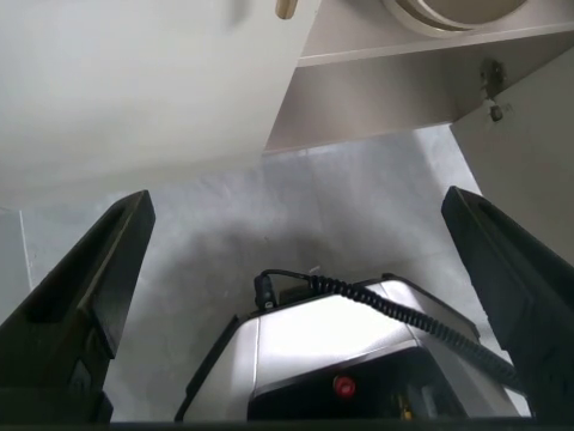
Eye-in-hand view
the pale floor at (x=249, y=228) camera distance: 748 mm
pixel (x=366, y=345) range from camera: 520 mm
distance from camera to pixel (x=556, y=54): 489 mm
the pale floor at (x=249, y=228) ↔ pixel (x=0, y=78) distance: 519 mm
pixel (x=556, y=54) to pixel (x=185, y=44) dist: 461 mm
